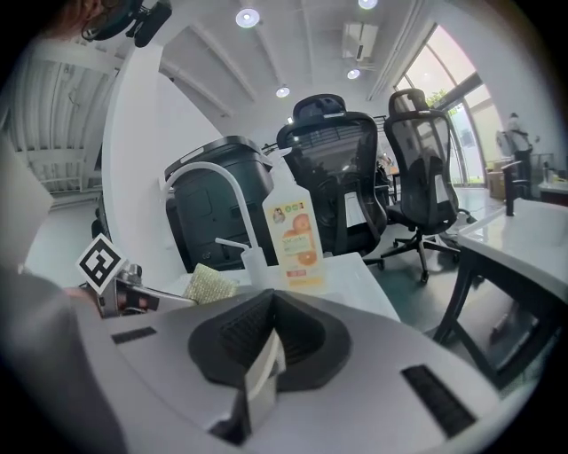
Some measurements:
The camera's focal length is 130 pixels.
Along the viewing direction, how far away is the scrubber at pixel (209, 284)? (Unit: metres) ~0.204 m
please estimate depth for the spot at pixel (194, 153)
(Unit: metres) ~0.485 m
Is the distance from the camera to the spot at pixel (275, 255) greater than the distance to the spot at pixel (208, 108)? No
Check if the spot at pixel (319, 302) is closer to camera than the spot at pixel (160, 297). Yes
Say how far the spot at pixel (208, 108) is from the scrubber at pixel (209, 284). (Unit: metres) ~6.155 m
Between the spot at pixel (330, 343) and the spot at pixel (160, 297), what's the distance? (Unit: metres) ~0.223 m
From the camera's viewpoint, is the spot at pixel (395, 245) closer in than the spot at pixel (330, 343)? No
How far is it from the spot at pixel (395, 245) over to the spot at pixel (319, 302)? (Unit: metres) ~1.546 m
